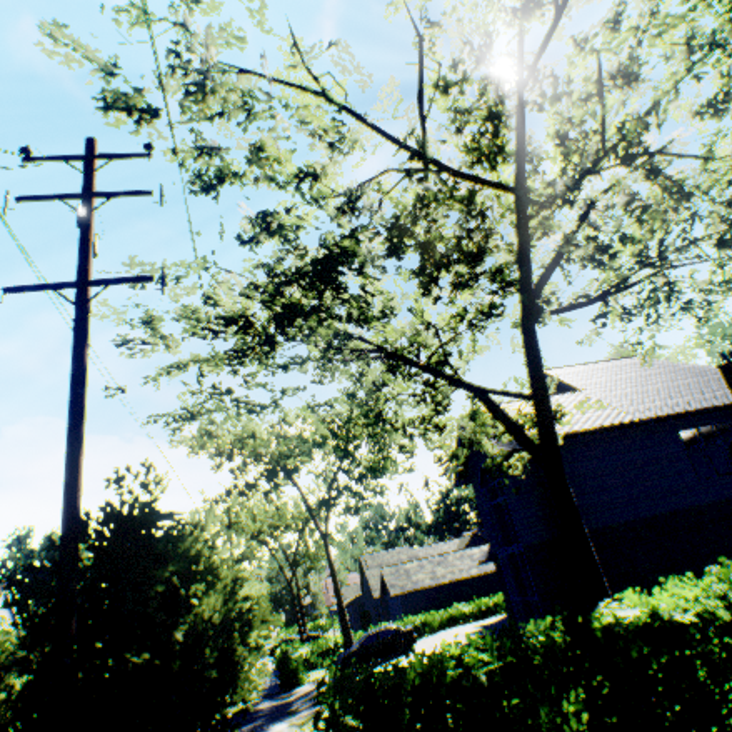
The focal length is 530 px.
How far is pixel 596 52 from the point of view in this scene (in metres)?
8.48

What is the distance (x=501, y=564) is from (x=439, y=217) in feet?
54.9

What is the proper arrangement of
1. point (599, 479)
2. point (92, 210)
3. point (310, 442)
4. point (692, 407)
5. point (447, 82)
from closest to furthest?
point (447, 82) → point (92, 210) → point (599, 479) → point (692, 407) → point (310, 442)

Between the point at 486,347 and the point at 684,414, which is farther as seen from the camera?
the point at 684,414

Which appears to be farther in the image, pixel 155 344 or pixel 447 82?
pixel 155 344

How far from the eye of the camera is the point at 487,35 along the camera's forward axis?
6926 mm

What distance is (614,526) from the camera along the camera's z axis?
65.4 feet

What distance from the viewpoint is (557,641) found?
9246 mm

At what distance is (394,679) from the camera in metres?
8.17

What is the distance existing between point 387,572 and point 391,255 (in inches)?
1754

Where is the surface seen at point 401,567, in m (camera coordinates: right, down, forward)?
(3.21, 18.07, 51.20)

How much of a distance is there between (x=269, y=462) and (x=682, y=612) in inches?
1428

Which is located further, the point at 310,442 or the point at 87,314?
the point at 310,442

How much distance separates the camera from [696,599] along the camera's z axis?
386 inches

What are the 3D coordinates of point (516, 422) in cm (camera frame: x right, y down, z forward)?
(347, 125, 1251)

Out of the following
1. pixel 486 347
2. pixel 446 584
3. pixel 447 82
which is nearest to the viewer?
pixel 447 82

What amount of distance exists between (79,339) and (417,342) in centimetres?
809

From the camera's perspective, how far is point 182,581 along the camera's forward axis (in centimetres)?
928

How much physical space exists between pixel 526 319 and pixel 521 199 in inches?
102

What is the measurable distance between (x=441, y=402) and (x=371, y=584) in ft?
159

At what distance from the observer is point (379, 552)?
209 ft

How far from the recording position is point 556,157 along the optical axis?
946 cm

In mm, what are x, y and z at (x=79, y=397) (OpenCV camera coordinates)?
(-3858, 385, 7339)
